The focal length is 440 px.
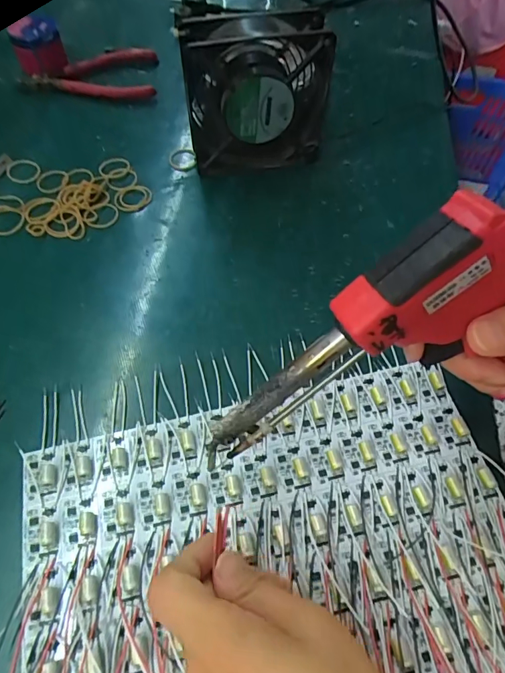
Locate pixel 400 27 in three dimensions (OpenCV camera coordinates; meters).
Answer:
(0.185, -0.387, 0.554)

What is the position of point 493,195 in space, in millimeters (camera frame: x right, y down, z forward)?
(692, -405, 1274)

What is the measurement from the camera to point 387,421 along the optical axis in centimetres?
30.5

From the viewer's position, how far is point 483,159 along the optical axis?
1195 mm

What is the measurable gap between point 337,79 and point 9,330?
44.0 centimetres

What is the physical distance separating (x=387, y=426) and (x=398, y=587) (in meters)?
0.097

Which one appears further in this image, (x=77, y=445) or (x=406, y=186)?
(x=406, y=186)

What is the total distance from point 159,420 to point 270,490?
3.48 inches

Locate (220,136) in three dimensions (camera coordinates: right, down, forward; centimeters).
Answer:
(-2.9, -17.9, 39.5)

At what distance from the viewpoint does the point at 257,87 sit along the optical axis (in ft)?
1.186

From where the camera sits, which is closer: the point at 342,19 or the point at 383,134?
the point at 383,134

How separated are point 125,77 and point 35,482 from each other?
0.441 meters

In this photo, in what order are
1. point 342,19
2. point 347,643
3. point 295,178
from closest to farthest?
point 347,643 → point 295,178 → point 342,19

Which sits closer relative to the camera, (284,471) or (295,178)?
(284,471)

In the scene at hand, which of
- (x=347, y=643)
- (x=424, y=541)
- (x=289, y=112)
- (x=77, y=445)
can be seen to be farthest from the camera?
(x=289, y=112)

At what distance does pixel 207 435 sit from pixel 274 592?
119 millimetres

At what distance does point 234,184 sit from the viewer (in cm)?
41.8

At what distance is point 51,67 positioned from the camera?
0.482m

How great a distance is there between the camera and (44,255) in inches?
14.68

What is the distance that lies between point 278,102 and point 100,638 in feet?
1.306

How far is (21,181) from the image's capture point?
0.409 meters

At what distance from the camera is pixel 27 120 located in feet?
1.534

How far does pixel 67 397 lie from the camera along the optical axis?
31.1 cm
